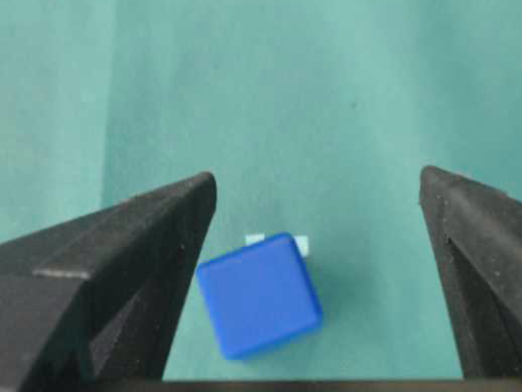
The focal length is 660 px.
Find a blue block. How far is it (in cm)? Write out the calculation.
Location: (258, 291)
Edges: (210, 314), (309, 277)
Apparent span = sqrt((309 - 210)**2 + (314 - 277)**2) = 106 px
Physical span ~ 3.9 cm
Distance from the camera = focal length * physical span / apparent span = 660 * 3.9 / 106 = 24.3 cm
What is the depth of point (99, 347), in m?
0.12
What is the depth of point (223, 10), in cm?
33.0
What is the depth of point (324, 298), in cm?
29.3
